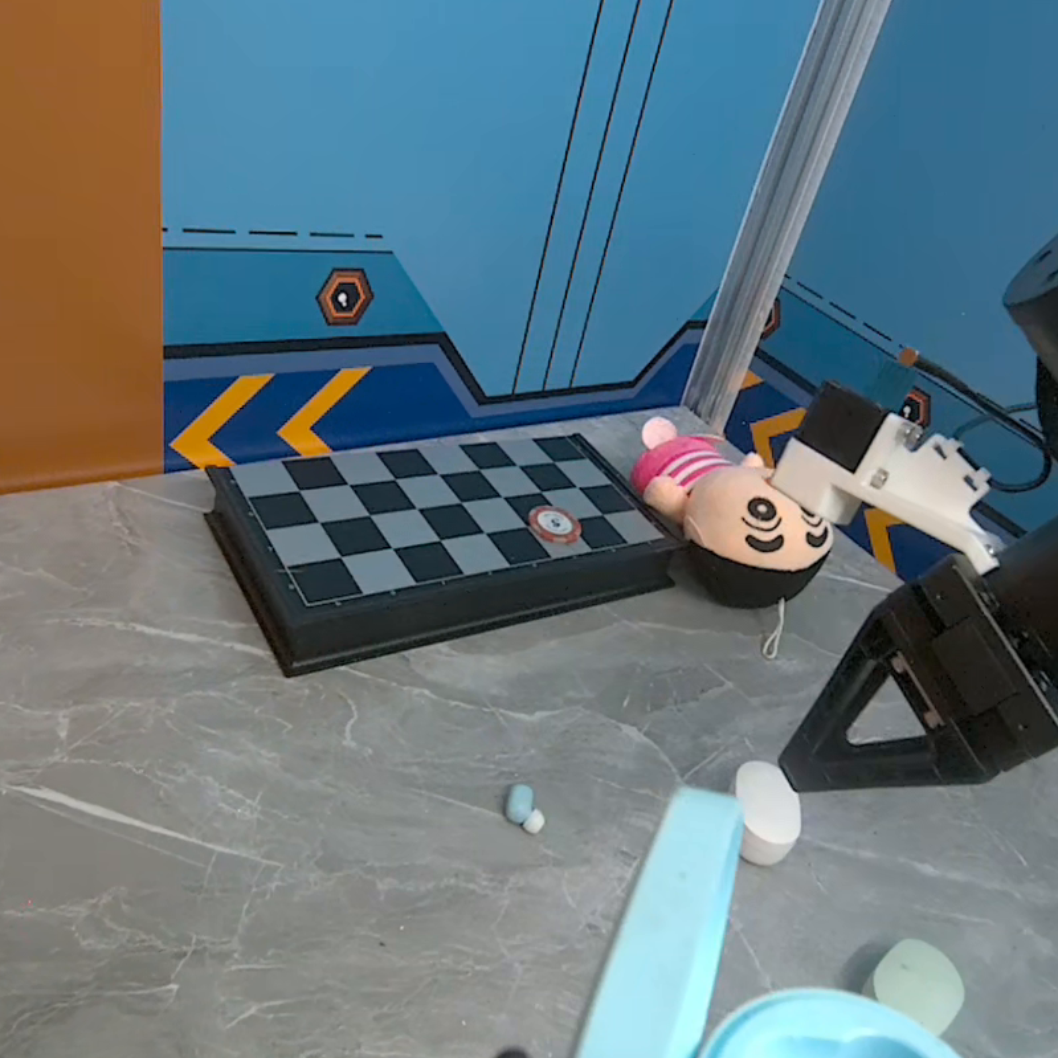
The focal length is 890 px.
With pixel columns counted from the left edge, is the plush doll's column minus the centre column positive or negative? Format: JSON

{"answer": "positive"}

Suppose a robot must pull the plush doll, not push it, so it ends up further off-centre in the image. Which side of the plush doll should the gripper hold, left or right? Format: JSON

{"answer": "right"}

